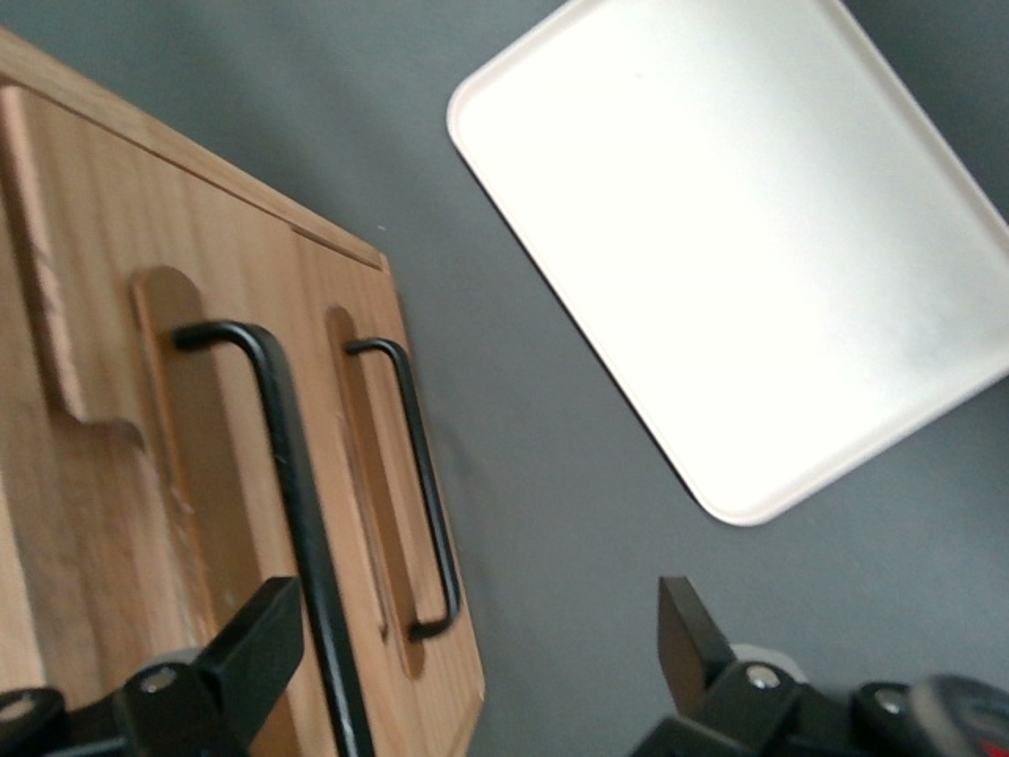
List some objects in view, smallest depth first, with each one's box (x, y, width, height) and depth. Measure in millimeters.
1. wooden cabinet: [0, 35, 482, 722]; 172 mm
2. white tray: [449, 0, 560, 525]; 420 mm

